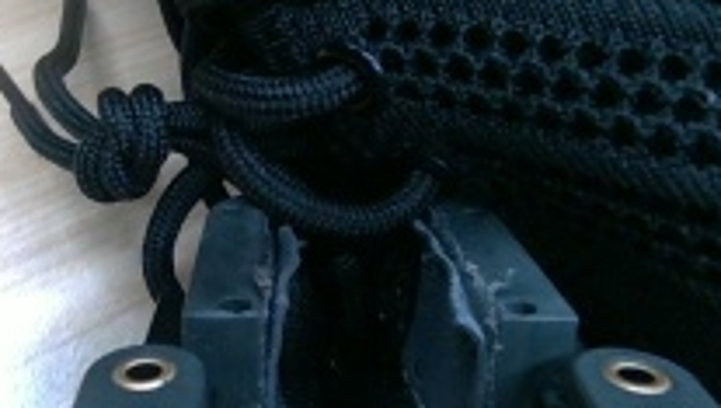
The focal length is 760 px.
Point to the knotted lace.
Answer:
(127, 123)

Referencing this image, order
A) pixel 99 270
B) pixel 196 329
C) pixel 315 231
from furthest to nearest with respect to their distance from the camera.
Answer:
1. pixel 99 270
2. pixel 315 231
3. pixel 196 329

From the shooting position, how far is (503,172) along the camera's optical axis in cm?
9.6

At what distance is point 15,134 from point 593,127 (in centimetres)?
11.7

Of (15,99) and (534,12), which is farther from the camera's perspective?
(15,99)

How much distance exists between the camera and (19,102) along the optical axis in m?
0.152

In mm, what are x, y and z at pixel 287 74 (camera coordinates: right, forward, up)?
(-9, 93, 16)

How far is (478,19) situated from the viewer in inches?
3.56

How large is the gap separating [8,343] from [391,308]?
0.072m

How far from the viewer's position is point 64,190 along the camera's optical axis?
14.8 cm

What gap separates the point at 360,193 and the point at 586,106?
0.029 metres

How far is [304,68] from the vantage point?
0.305 feet

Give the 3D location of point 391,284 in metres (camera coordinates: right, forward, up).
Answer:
(0.004, 0.104, -0.011)

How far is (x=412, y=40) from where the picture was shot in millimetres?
92

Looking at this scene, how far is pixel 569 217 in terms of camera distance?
0.315ft

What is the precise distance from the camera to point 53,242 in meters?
0.142

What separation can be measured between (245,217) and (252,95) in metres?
0.016

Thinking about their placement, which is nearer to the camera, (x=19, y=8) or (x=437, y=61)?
(x=437, y=61)
